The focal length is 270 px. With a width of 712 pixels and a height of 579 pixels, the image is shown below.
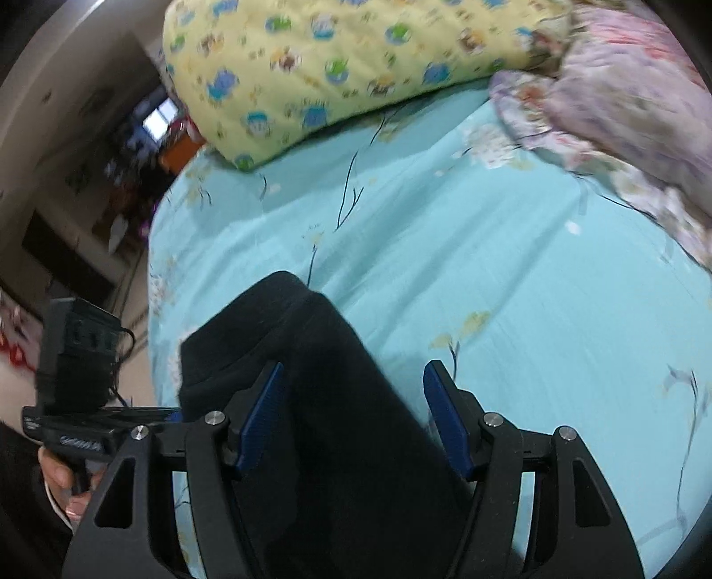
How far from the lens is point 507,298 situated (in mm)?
139

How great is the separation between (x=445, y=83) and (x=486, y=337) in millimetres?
269

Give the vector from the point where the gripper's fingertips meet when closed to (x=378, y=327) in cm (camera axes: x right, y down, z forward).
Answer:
(1.5, -1.6, 3.7)

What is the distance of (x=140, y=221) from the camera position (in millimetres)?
2559

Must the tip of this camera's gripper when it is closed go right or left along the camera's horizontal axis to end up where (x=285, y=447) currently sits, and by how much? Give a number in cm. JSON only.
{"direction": "left", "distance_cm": 3.6}

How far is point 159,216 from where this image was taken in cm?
30.8

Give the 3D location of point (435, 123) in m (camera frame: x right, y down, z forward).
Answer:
(0.082, -0.170, 0.227)

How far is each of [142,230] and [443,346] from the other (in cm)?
349.2

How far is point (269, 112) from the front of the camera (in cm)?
21.9

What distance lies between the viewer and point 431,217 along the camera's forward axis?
18.7 centimetres

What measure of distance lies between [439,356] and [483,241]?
0.081 metres

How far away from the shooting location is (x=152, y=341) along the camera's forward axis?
10.85 inches

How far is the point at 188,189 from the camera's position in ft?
0.924

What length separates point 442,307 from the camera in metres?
0.156

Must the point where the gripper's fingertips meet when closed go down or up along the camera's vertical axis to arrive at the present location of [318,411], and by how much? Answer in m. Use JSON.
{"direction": "down", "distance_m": 0.023}

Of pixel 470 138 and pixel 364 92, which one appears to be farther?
pixel 364 92

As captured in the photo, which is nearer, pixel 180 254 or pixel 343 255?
pixel 343 255

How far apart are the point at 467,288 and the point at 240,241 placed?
205mm

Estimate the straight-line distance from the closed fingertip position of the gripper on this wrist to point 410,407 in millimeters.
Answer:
39

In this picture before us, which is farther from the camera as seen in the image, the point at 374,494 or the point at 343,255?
the point at 343,255

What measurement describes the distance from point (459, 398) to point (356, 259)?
0.409 ft

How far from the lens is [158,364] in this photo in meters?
0.251

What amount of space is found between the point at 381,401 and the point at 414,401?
2.3cm

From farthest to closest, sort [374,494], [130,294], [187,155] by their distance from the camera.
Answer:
1. [130,294]
2. [187,155]
3. [374,494]

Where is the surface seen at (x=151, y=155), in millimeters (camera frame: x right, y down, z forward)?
(-3393, -2320, 3220)

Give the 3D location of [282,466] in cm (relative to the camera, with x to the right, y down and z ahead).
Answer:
(-3.7, 9.0, 11.9)

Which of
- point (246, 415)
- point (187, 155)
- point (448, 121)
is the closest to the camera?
point (246, 415)
